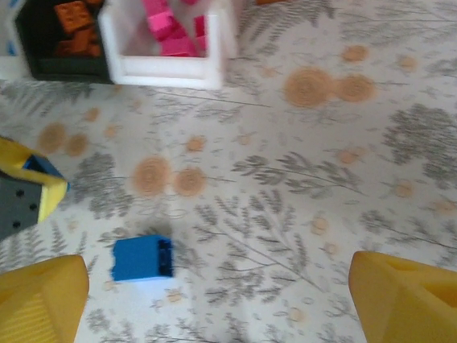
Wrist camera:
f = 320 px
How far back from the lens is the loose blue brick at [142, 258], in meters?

0.244 meters.

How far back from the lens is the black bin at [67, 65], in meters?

0.350 meters.

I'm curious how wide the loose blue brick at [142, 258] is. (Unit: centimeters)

3.2 centimeters.

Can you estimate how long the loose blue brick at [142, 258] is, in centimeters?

4.8 centimeters.

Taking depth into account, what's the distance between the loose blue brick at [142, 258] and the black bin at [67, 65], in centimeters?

23.4 centimeters.

